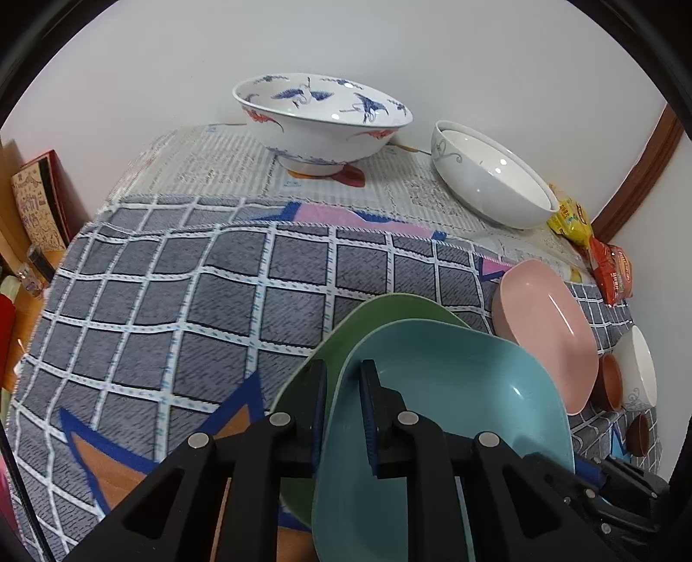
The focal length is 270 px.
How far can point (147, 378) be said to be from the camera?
0.105 m

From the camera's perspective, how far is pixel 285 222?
184 mm

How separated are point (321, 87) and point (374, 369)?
0.334m

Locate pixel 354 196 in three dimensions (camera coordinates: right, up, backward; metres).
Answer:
(0.013, 0.102, -0.245)

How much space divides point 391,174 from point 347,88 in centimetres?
13.1

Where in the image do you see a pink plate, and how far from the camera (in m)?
(549,333), 0.203 m

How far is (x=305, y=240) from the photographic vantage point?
0.590 ft

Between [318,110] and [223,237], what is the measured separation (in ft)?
0.754

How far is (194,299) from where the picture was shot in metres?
0.135

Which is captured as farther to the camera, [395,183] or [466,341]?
[395,183]

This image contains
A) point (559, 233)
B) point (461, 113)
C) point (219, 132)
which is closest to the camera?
point (219, 132)

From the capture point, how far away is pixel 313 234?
184 millimetres

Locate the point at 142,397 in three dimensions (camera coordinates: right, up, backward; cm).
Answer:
(-9.7, -4.7, -9.8)

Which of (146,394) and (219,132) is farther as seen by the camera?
(219,132)

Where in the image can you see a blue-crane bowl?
(322, 119)

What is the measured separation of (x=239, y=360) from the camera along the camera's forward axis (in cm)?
13.2

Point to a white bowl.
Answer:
(642, 372)

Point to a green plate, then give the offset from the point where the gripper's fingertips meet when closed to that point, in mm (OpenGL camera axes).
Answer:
(346, 342), offset (3, 14, -4)

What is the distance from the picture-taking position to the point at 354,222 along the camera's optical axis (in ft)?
0.667

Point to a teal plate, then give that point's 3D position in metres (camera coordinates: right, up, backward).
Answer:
[454, 411], at (0.066, -0.064, -0.135)

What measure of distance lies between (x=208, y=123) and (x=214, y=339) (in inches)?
13.10

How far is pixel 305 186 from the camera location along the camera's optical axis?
0.239 m
